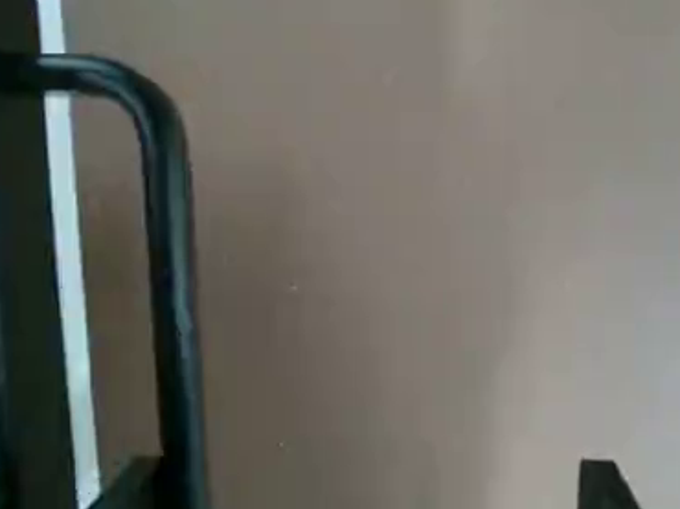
### How far to the left or right of where the gripper is pointing is the black bar handle at pixel 166,320, in millimetres?
Left by 34 mm.

